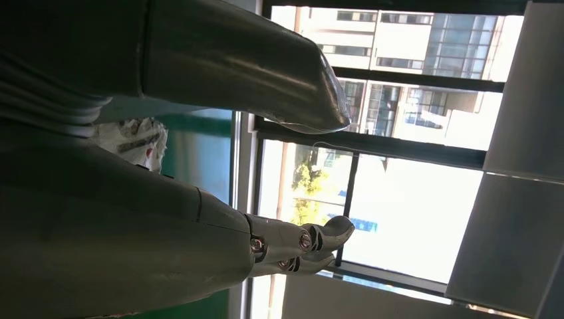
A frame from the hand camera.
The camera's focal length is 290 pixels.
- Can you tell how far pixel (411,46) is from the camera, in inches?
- Approx. 75 inches.
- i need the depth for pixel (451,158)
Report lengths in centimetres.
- Approx. 182 centimetres.
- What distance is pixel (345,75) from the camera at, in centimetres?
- Approx. 209 centimetres.
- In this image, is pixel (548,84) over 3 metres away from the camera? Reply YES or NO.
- NO.
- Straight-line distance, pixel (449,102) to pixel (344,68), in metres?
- Approx. 0.74 metres.
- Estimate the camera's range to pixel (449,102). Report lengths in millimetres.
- Approx. 1867 millimetres.
